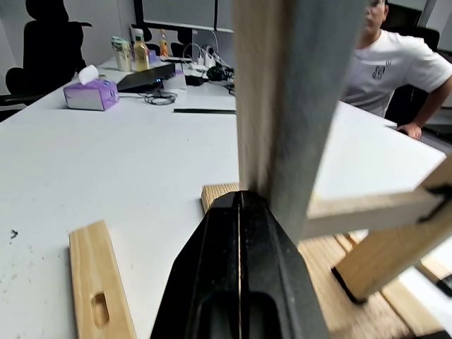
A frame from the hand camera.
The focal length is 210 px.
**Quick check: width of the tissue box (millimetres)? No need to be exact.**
78

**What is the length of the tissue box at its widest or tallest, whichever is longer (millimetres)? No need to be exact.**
143

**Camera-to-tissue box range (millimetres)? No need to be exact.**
566

